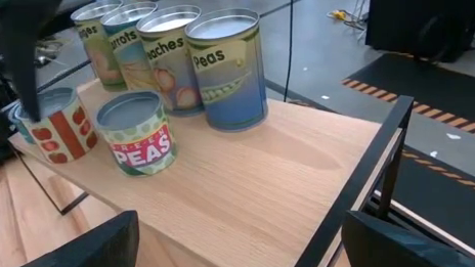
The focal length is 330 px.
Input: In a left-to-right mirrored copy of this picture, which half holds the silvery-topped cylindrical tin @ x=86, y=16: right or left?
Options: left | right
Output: right
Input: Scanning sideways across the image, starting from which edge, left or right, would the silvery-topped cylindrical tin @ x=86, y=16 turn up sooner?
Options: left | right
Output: left
